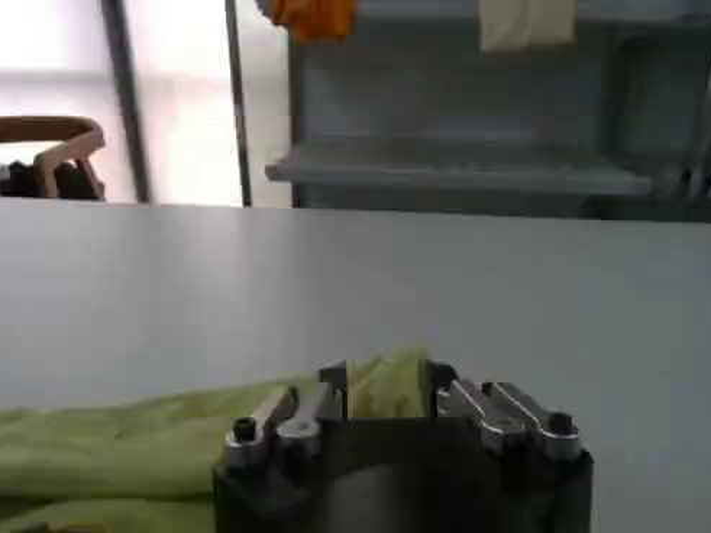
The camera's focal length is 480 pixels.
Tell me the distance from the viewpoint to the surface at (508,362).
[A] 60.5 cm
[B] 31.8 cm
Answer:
B
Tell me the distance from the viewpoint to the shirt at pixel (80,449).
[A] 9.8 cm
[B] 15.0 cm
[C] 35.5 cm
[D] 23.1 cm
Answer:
D
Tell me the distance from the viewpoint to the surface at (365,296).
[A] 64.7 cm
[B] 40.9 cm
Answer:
B
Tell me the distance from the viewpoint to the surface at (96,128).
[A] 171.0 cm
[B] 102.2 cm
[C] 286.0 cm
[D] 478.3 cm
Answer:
A
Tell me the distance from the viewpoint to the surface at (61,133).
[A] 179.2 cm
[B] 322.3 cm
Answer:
A
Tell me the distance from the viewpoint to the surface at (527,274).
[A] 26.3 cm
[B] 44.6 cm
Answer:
B
